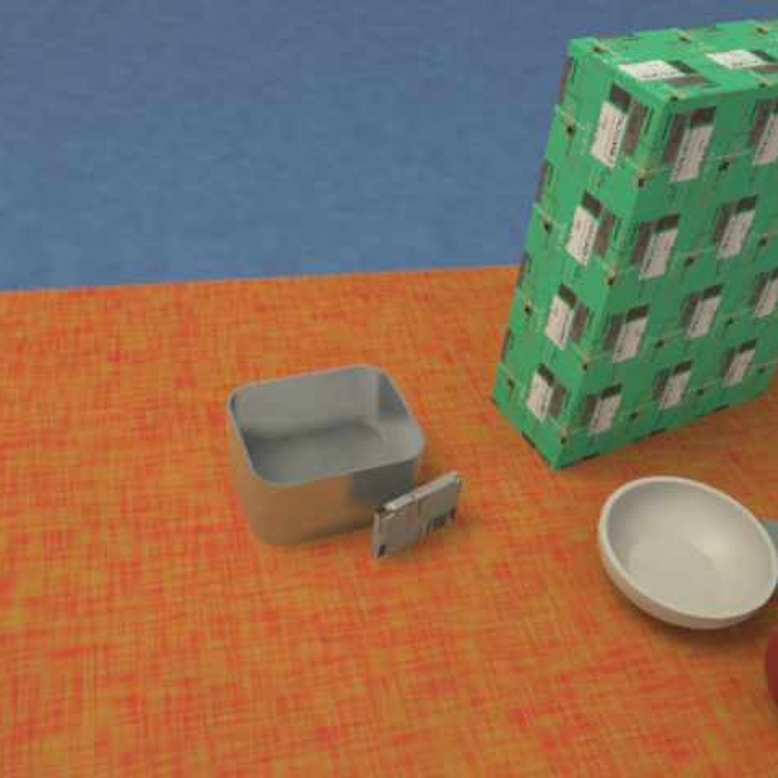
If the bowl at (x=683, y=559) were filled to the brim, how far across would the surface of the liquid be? 9.2 cm
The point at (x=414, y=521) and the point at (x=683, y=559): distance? 15.9 cm
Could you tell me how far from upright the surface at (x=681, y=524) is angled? 54°
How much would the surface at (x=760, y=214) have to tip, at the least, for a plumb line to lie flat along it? 0°
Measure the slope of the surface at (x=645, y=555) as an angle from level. 0°
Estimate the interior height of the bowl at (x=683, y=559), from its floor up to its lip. 2.7 cm
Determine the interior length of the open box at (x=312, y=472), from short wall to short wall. 9.6 cm
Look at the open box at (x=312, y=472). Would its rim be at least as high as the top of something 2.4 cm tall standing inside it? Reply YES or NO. YES
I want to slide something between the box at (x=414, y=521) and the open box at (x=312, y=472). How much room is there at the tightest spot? 1.1 cm
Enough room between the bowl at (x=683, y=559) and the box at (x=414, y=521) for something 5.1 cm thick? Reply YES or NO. YES
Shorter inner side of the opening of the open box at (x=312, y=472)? 8.0 cm
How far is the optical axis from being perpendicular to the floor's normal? 41°
